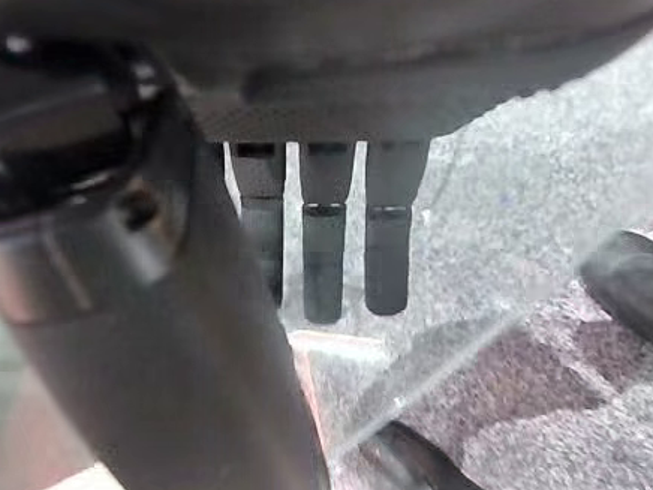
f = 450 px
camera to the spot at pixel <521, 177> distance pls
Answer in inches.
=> I'd estimate 21.4 in.
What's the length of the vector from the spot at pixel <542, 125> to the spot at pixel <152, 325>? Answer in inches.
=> Approximately 21.9 in.
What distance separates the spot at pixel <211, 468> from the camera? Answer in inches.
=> Looks like 3.0 in.
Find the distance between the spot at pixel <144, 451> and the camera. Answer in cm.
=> It's 7.2 cm away.
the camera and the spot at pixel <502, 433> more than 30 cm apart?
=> Yes
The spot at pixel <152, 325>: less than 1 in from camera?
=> No
